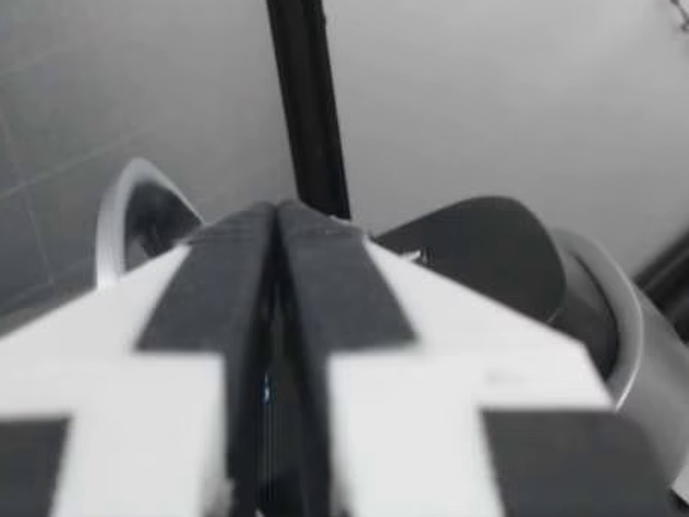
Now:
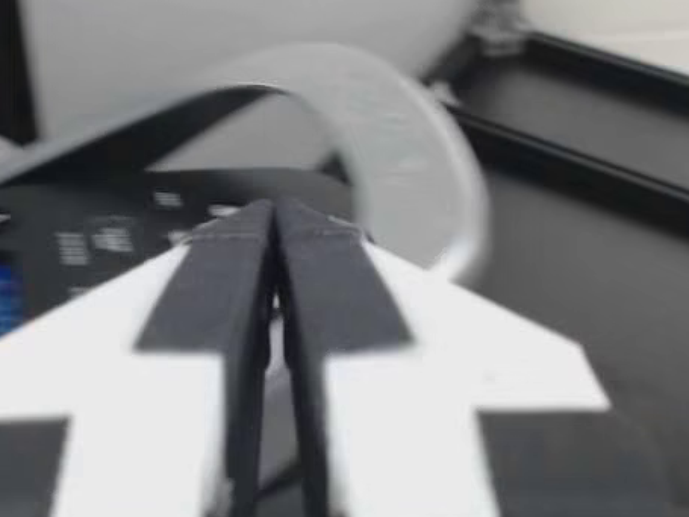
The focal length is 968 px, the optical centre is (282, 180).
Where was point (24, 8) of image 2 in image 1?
[346, 168]
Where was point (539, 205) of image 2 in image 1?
out of view
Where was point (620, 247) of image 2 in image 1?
out of view
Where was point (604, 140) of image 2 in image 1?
out of view
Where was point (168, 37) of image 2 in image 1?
[462, 184]
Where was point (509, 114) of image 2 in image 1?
out of view
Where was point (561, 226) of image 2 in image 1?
out of view
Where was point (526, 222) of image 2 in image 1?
out of view
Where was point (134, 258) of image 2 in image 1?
hidden
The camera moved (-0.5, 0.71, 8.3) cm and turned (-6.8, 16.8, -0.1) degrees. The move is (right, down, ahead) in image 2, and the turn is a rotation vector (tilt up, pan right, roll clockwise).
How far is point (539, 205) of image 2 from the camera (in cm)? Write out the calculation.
Match in image 1: out of view, so can't triangulate
Depth ≈ 60.9 cm
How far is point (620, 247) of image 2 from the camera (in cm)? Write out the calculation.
Match in image 1: out of view, so can't triangulate
Depth ≈ 57.8 cm
